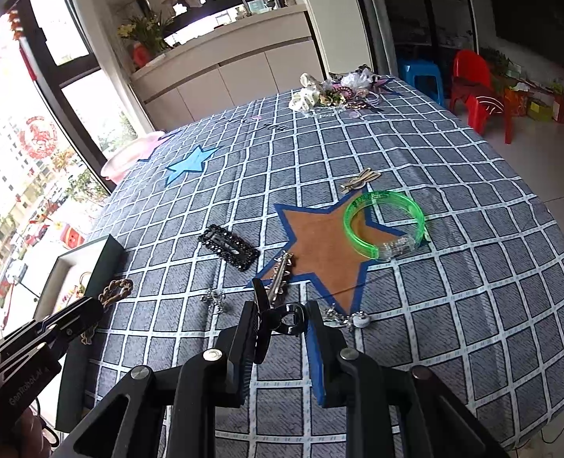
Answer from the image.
Prompt: From where this photo was taken, how far away is the silver spiked clip at [282, 273]?
Response: Estimated at 8.0 in.

Prompt: The gold bow clip at [359, 180] is how far from the silver spiked clip at [282, 273]?
Response: That's roughly 5.5 in.

Prompt: Tell which is farther away: the gold bow clip at [359, 180] or the brown star at [325, 247].
Response: The gold bow clip sits farther back.

Prompt: How far back from the lens is the spot at [452, 103]?
Response: Estimated at 47.2 in.

Prompt: Which of these two is further from the camera: the black hair clip at [282, 317], the spot at [187, 376]?
Response: Farther: the black hair clip at [282, 317]

Prompt: The spot at [172, 288] — depth?
Response: Maybe 9.2 in.

Prompt: What's the range from the camera to the small silver earring at [213, 297]?
Response: Its depth is about 8.2 in.

